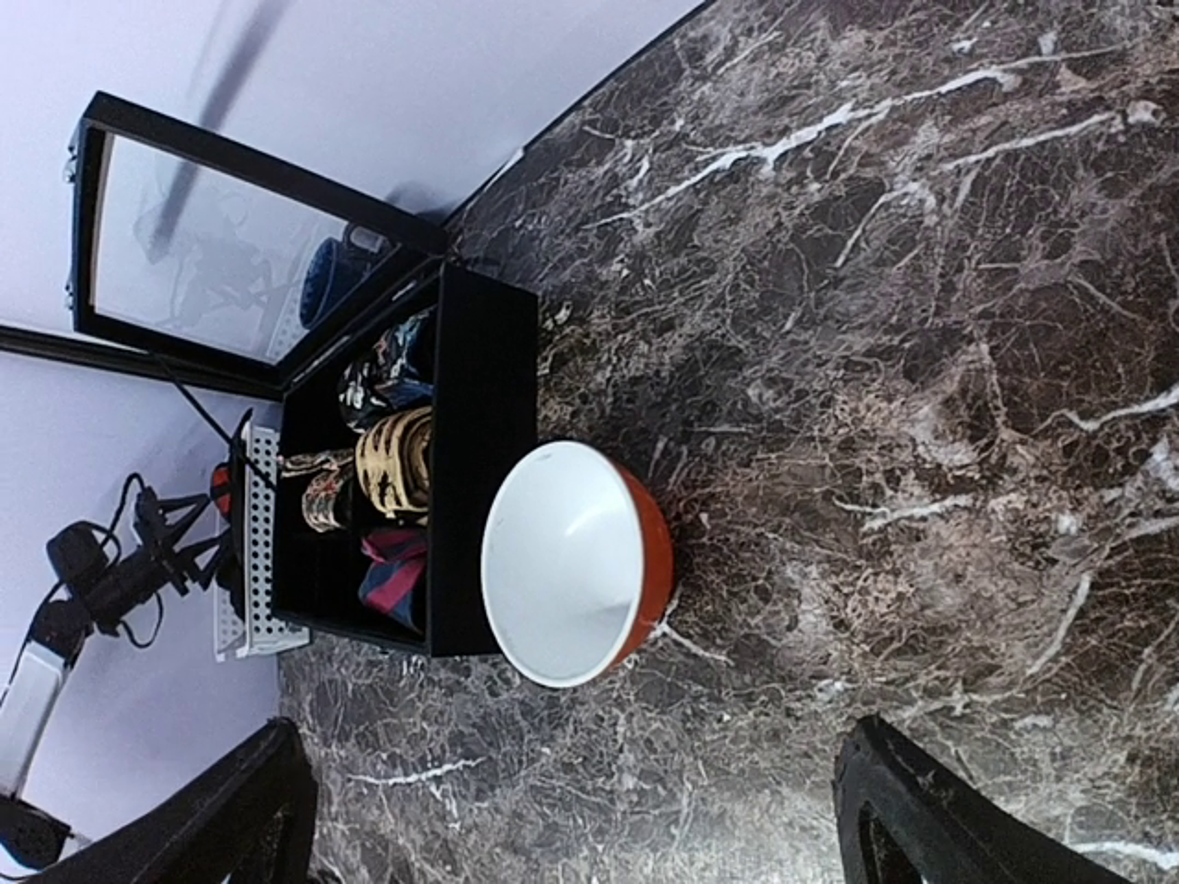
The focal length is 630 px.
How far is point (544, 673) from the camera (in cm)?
29.0
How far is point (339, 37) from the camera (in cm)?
37.1
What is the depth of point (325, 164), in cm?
50.1
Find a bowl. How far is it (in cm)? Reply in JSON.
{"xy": [575, 538], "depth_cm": 33.6}
